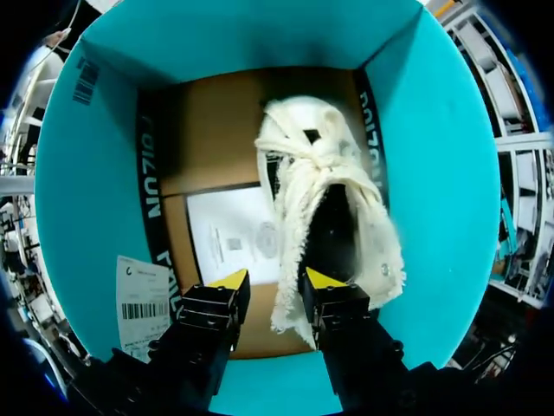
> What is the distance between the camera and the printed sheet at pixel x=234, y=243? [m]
0.193 m
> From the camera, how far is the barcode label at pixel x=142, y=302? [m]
0.114 m
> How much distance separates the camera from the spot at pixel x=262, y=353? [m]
0.204 m
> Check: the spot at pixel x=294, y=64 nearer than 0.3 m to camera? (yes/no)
yes
